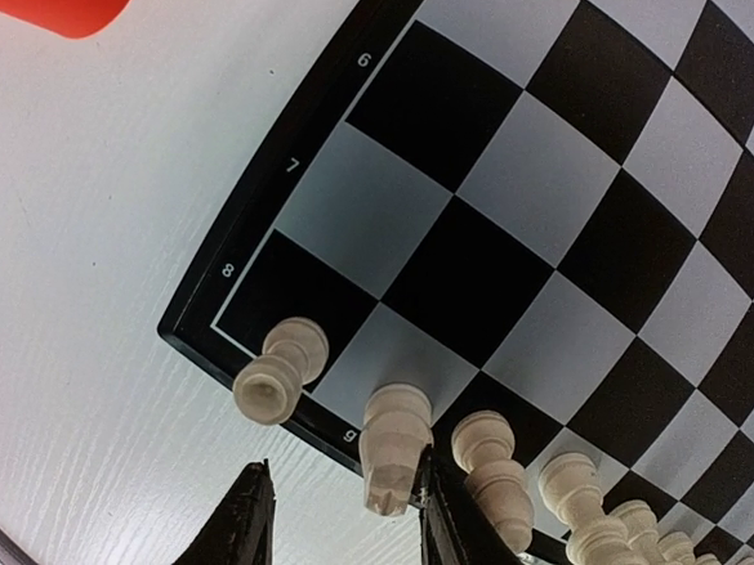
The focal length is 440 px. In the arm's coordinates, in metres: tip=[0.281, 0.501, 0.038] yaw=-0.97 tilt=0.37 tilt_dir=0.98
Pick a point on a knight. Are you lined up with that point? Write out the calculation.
Knight: pixel (395, 443)
Where the gripper would land: (354, 439)
Offset right in the image: about 0.012 m
Offset up in the image: about 0.012 m
Image right, in the arm's axes = (cos(yaw), sin(yaw)) = (cos(-0.97), sin(-0.97)) = (0.565, -0.825)
Image up, in the arm's axes = (-sin(yaw), cos(yaw)) = (0.825, 0.565)
Move = offset right * image right + offset up * image up = 0.012 * (0.565, -0.825) + 0.012 * (0.825, 0.565) = (0.017, -0.003) m
Target = tip + move = (0.281, 0.501) + (0.017, -0.003) = (0.298, 0.498) m
Distance to move = sqrt(0.017^2 + (-0.003)^2) = 0.017 m
Lined up (within 0.02 m)? 0.017 < 0.02, so yes
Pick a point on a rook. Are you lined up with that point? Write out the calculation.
Rook: pixel (275, 375)
Where the gripper would land: (354, 439)
Offset right in the image: about -0.011 m
Offset up in the image: about 0.030 m
Image right, in the arm's axes = (cos(yaw), sin(yaw)) = (cos(-0.97), sin(-0.97)) = (0.565, -0.825)
Image up, in the arm's axes = (-sin(yaw), cos(yaw)) = (0.825, 0.565)
Move = offset right * image right + offset up * image up = -0.011 * (0.565, -0.825) + 0.030 * (0.825, 0.565) = (0.019, 0.026) m
Target = tip + move = (0.281, 0.501) + (0.019, 0.026) = (0.300, 0.527) m
Distance to move = sqrt(0.019^2 + 0.026^2) = 0.032 m
Lined up (within 0.02 m)? 0.032 >= 0.02, so no
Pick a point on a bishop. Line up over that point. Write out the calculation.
Bishop: pixel (491, 462)
Where the gripper would land: (354, 439)
Offset right in the image: about 0.033 m
Offset up in the image: about 0.007 m (as if seen from straight overhead; perspective puts the point's pixel below the landing spot)
Image right, in the arm's axes = (cos(yaw), sin(yaw)) = (cos(-0.97), sin(-0.97)) = (0.565, -0.825)
Image up, in the arm's axes = (-sin(yaw), cos(yaw)) = (0.825, 0.565)
Move = offset right * image right + offset up * image up = 0.033 * (0.565, -0.825) + 0.007 * (0.825, 0.565) = (0.024, -0.023) m
Target = tip + move = (0.281, 0.501) + (0.024, -0.023) = (0.305, 0.478) m
Distance to move = sqrt(0.024^2 + (-0.023)^2) = 0.033 m
Already lined up (within 0.02 m)? 0.033 >= 0.02, so no
